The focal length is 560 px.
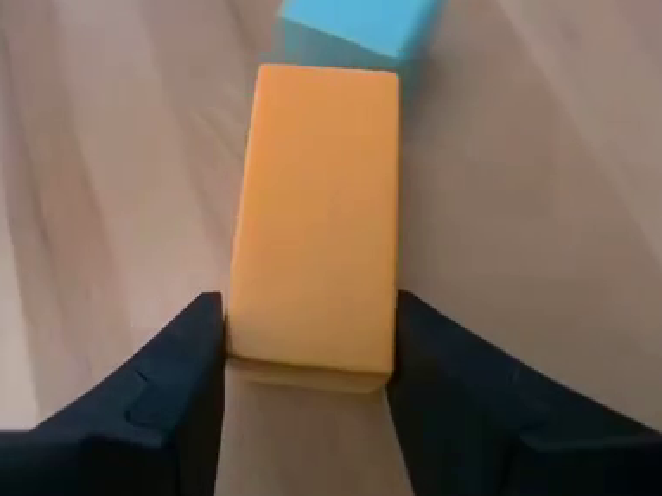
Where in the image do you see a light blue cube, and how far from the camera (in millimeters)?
(367, 0), 119 millimeters

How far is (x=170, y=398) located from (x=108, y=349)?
0.202 feet

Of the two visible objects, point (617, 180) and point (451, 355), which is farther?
point (617, 180)

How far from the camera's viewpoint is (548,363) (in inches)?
4.88

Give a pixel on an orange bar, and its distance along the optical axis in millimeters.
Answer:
(313, 209), 100 millimeters

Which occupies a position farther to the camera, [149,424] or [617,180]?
[617,180]

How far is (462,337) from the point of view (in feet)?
0.290

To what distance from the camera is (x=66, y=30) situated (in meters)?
0.148

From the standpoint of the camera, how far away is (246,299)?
0.094 m

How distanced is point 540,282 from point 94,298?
99mm

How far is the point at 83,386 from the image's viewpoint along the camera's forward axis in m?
0.115

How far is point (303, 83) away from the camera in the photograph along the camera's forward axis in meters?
0.111

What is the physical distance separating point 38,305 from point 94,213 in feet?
0.082

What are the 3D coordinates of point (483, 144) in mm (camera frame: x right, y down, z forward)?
(36, -25, 141)

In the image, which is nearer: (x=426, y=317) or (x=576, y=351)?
(x=426, y=317)

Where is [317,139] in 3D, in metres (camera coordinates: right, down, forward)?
(-0.003, -0.021, 0.106)

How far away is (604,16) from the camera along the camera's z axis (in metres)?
0.157

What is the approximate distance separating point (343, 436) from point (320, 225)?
0.045 metres

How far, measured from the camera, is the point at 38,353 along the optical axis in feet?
0.384
